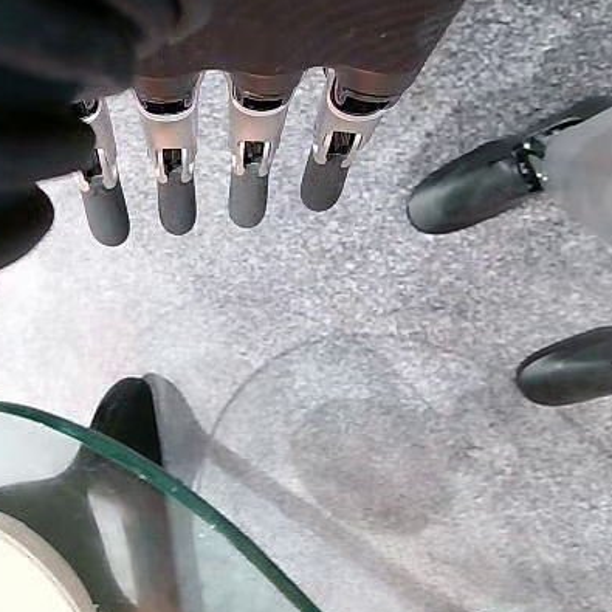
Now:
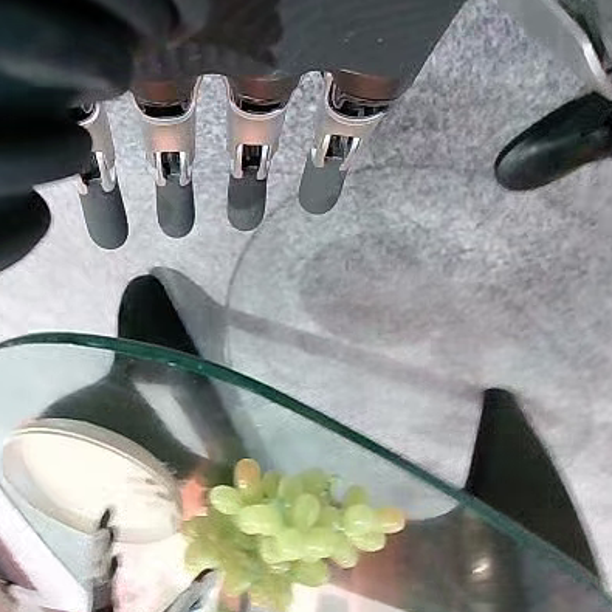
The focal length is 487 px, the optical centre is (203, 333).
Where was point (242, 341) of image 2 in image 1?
[216, 480]
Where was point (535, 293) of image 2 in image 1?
[539, 516]
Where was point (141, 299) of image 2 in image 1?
[125, 400]
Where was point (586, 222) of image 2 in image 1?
[603, 453]
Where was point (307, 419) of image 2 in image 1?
[289, 588]
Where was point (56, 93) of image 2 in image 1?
on the gripper
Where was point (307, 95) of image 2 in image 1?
[347, 252]
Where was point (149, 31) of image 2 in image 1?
on the gripper
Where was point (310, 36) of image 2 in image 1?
on the gripper
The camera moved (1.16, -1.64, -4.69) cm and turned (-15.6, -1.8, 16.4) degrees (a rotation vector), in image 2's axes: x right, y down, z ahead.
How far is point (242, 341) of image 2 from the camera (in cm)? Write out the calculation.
In image 1: (216, 480)
Lens distortion: small
Corrected for the turn = (216, 480) rotated by (15.6, 1.8, -16.4) degrees = (251, 334)
Shift in x = 251 − 242 = 9 px, too small to triangulate
Depth by eye ≈ 90.2 cm
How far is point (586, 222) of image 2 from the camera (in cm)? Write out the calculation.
In image 1: (603, 453)
Lens distortion: small
Corrected for the turn = (603, 453) rotated by (15.6, 1.8, -16.4) degrees = (629, 199)
Shift in x = 629 − 586 = 43 px
Pixels from centre = 629 − 203 = 426 px
Depth = (focal length × move right − pixels from centre × move ahead) ÷ shift = (487 × 1.16 − 426 × (-4.69)) ÷ 43 = (564.92 − (-1997.94)) ÷ 43 = 2562.86 ÷ 43 = 59.6 cm
